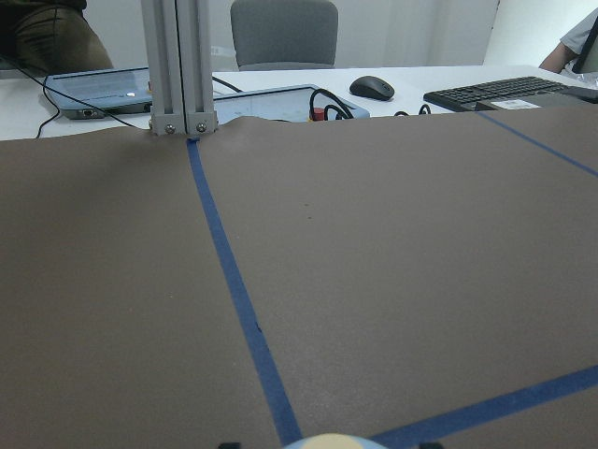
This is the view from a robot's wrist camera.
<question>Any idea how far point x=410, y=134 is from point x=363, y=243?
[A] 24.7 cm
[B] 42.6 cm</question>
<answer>A</answer>
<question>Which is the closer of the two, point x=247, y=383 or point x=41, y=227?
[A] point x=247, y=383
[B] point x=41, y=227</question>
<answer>A</answer>
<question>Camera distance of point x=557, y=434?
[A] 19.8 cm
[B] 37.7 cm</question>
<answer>A</answer>
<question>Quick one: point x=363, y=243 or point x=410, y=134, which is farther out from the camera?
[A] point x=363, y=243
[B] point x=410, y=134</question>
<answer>B</answer>
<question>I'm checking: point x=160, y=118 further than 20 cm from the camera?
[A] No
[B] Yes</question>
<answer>B</answer>
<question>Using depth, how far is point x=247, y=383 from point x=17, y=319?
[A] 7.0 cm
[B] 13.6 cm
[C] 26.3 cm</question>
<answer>B</answer>
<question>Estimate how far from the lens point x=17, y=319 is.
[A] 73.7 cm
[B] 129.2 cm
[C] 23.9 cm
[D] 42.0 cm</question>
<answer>C</answer>
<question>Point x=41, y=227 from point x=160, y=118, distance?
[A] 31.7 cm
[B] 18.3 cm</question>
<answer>B</answer>
